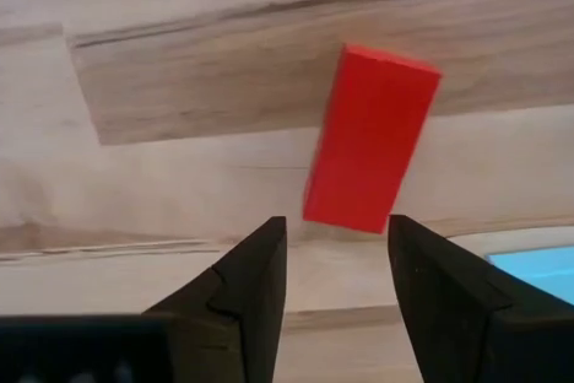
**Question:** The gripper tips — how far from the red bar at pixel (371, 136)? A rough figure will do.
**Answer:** approx. 4 cm

